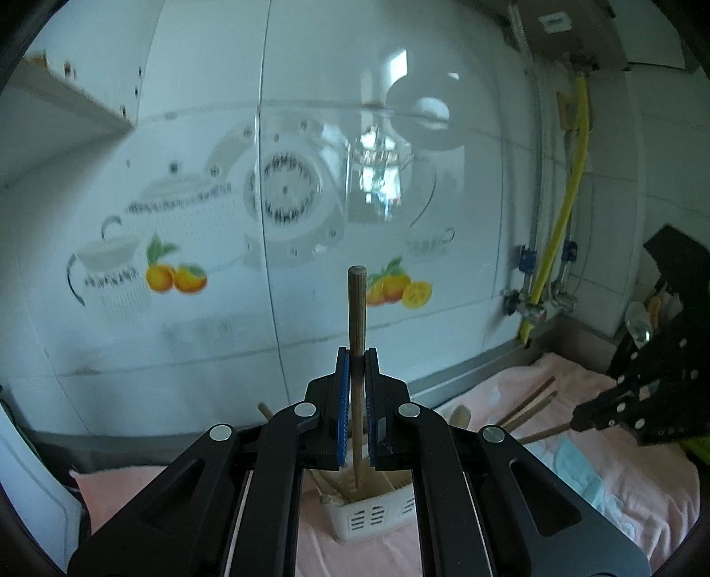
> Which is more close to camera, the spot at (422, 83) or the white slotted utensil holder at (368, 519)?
Pretty sure it's the white slotted utensil holder at (368, 519).
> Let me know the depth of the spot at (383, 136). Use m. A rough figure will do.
0.26 m, roughly.
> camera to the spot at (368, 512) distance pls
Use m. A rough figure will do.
Approximately 0.20 m.
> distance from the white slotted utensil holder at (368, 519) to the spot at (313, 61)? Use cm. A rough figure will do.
Close to 48 cm.
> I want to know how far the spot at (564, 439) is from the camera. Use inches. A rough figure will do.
About 13 in.
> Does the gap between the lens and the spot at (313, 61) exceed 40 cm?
No
